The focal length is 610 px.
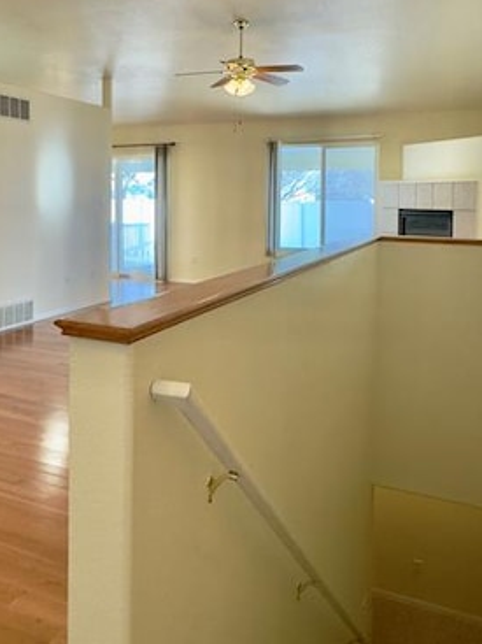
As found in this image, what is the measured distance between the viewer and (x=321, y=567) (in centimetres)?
365

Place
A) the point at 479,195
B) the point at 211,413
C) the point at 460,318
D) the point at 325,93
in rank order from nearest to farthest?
the point at 211,413
the point at 460,318
the point at 479,195
the point at 325,93

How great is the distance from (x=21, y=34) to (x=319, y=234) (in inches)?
228

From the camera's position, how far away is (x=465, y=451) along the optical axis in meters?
4.29

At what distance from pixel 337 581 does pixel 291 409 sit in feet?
6.08

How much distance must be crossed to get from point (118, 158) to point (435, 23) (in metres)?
6.82

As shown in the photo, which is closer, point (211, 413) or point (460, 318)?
point (211, 413)

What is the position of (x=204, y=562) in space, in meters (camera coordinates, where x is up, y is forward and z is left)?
(-0.67, 1.92, 0.13)

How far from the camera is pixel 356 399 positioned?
405cm

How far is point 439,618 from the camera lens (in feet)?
20.4

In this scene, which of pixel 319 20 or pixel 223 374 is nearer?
pixel 223 374

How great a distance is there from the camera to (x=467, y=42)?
641 cm

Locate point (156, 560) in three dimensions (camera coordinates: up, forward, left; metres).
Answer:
(-0.55, 1.56, 0.21)

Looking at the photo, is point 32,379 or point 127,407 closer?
point 127,407

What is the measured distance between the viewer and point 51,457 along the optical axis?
3.49m

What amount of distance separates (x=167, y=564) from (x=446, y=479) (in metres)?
3.15

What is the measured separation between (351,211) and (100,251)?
4.27 m

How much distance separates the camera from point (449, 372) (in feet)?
13.9

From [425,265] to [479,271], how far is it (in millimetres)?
344

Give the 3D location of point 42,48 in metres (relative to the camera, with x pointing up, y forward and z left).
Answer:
(3.27, 6.65, 2.36)

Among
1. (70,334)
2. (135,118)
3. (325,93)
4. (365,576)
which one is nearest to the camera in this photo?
(70,334)

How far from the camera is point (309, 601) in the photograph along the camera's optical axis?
137 inches

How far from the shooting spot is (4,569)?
2.46 metres
